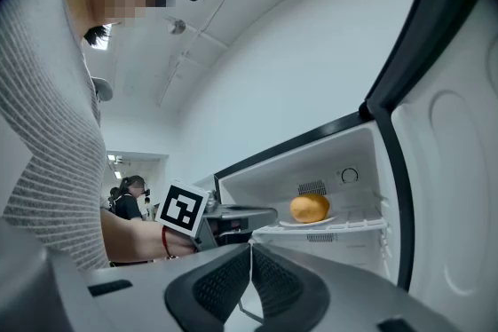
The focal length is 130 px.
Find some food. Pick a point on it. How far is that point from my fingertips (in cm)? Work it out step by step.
Where the fingertips would meet: at (240, 242), depth ≈ 10.7 cm
Food: at (311, 208), depth ≈ 25.7 cm
Forward = object depth − fingertip depth = 25.7 − 10.7 = 15.0 cm
Right of the fingertips ≈ 13.5 cm
Down from the fingertips ≈ 0.5 cm
Total distance = √(forward² + right² + down²) = √(15.0² + 13.5² + 0.5²) = 20.2 cm
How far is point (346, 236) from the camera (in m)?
0.33
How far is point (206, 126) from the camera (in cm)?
166.2
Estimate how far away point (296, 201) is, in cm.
27.7
